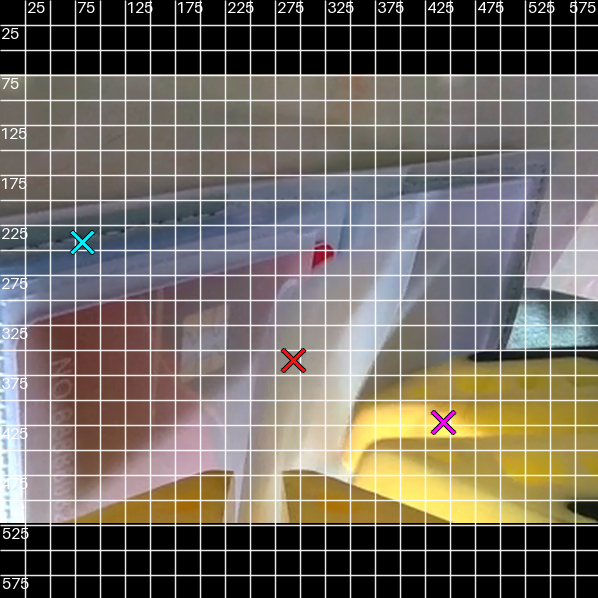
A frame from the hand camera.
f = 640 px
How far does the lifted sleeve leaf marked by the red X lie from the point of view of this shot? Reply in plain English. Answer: Relative to the camera, the lifted sleeve leaf marked by the red X sits at a depth of 113 millimeters.
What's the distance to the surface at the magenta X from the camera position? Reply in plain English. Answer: From the viewpoint of this photo, the surface at the magenta X is 136 millimeters away.
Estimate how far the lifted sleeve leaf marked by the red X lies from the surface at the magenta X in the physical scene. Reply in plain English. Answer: The actual distance between the surface at the magenta X and the lifted sleeve leaf marked by the red X is close to 41 millimeters.
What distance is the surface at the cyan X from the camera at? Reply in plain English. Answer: The surface at the cyan X is at a depth of 79 millimeters.
